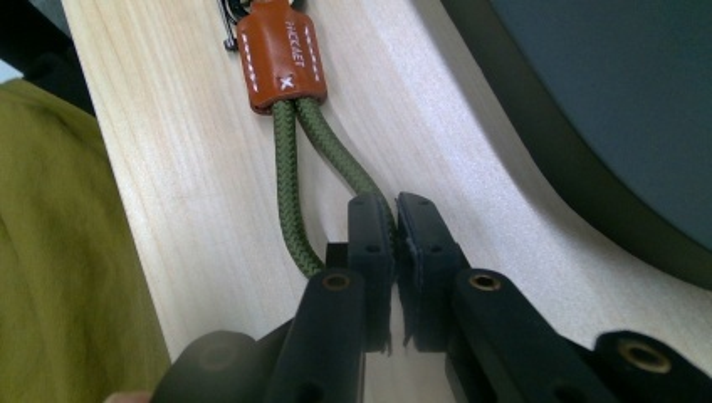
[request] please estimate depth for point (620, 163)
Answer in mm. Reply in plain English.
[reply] From where the picture was taken, point (620, 163) is about 104 mm away.
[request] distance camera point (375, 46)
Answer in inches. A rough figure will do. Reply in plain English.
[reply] Point (375, 46) lies at roughly 5 in from the camera.
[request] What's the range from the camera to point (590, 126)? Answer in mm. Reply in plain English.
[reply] Along the camera's viewing axis, point (590, 126) is 107 mm out.
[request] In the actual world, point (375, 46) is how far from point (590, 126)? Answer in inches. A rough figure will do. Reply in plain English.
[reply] The actual distance between point (375, 46) and point (590, 126) is close to 3 in.
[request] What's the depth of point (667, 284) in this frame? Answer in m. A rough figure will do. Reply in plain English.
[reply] Point (667, 284) lies at roughly 0.10 m from the camera.
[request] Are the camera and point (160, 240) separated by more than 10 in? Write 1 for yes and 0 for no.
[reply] 0
